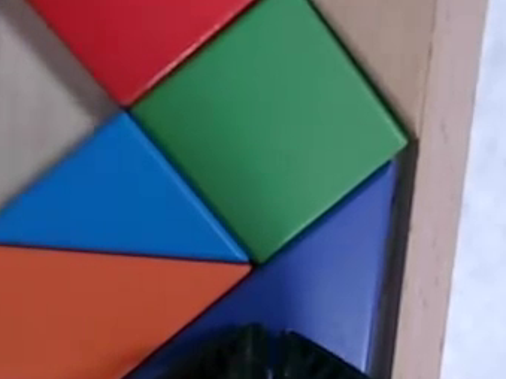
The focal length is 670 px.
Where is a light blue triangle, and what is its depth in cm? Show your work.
Location: (114, 202)
Edge pixels: (110, 253), (121, 114)
Span in pixels = √((121 - 110)² + (253 - 114)²) = 139 px
True span ≈ 2.3 cm
Distance = focal length × true span / span in pixels = 670 × 2.3 / 139 = 11.1 cm
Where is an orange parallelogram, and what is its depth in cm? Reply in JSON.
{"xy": [33, 318], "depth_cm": 11.8}
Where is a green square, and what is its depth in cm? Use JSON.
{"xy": [267, 120], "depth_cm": 11.5}
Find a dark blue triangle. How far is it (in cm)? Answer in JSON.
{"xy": [323, 285], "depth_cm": 12.3}
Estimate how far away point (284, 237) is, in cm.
11.9
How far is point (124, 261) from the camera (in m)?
0.117
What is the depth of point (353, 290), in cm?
12.4
